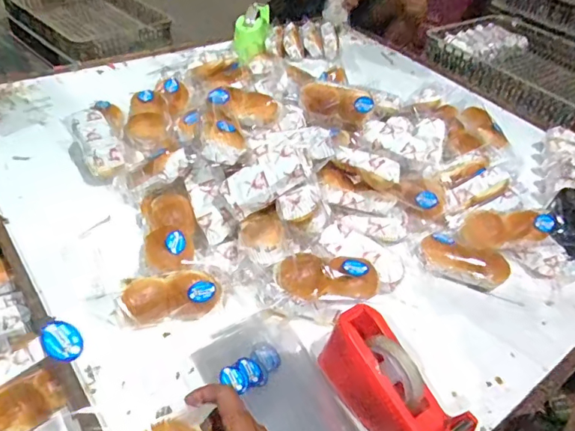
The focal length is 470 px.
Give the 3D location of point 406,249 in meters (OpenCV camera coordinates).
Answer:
(0.202, 0.058, 0.803)

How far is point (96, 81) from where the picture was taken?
119.4 cm

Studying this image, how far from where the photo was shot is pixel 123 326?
2.193 feet

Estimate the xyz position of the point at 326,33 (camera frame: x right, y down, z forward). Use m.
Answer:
(0.122, -0.567, 1.474)

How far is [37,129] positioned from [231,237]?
0.575 metres

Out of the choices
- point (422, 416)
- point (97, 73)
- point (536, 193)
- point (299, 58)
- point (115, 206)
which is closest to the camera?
point (422, 416)

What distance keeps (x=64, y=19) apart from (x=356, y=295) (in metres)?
2.064

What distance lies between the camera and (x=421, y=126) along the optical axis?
1.008 meters

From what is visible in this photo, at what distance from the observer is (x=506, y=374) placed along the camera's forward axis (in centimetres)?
67.9

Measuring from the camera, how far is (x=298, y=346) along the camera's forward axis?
0.667 m

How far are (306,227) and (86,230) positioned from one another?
1.225 ft

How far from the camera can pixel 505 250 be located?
833 millimetres

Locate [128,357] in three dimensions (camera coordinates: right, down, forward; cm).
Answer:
(-21.3, 19.0, 63.6)

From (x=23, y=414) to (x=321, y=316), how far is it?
42.8cm

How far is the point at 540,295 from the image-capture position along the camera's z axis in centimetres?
81.2

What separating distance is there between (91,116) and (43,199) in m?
0.180

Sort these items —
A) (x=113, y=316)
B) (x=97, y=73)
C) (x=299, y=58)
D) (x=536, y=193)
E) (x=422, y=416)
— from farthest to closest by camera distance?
(x=299, y=58) → (x=97, y=73) → (x=536, y=193) → (x=113, y=316) → (x=422, y=416)

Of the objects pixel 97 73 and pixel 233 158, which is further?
pixel 97 73

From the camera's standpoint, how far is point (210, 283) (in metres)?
0.657

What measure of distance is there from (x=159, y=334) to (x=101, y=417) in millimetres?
130

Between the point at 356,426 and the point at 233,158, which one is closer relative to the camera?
the point at 356,426

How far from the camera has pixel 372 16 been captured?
1.789 meters
